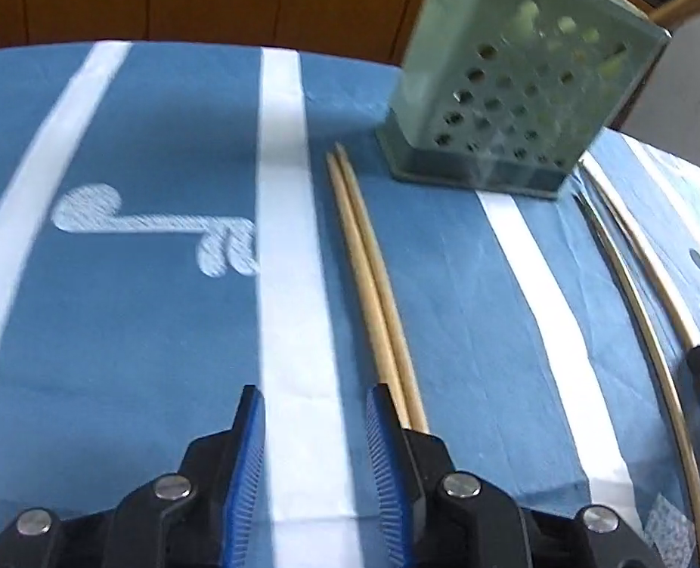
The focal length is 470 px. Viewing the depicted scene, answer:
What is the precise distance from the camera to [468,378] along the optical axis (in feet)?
0.60

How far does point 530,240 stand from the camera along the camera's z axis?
0.25 m

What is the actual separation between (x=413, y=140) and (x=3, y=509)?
0.803 ft

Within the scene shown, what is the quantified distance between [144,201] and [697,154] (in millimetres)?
1901

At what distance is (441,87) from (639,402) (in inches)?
7.35

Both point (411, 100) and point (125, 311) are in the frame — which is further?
point (411, 100)

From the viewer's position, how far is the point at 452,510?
7.3cm

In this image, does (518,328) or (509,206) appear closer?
(518,328)

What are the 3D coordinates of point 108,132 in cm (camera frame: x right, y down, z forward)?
(-13.1, -8.4, 22.1)

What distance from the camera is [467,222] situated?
24.7 centimetres

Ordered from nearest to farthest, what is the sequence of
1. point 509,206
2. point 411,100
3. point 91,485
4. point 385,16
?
1. point 91,485
2. point 411,100
3. point 509,206
4. point 385,16

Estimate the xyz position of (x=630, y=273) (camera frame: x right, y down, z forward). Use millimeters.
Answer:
(184, -7, 263)

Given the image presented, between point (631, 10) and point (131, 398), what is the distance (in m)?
0.28

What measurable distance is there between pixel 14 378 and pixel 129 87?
201 millimetres

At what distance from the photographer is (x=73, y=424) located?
0.423ft

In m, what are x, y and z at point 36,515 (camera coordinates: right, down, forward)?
(-0.054, 0.041, 0.060)

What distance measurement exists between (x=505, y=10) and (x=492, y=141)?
0.265 ft

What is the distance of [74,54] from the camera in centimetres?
26.5

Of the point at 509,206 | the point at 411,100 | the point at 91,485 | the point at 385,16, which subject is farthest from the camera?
the point at 385,16

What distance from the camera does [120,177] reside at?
0.665ft

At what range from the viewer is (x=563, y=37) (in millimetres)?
187

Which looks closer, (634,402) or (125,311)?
(125,311)

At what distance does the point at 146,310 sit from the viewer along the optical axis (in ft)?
0.54
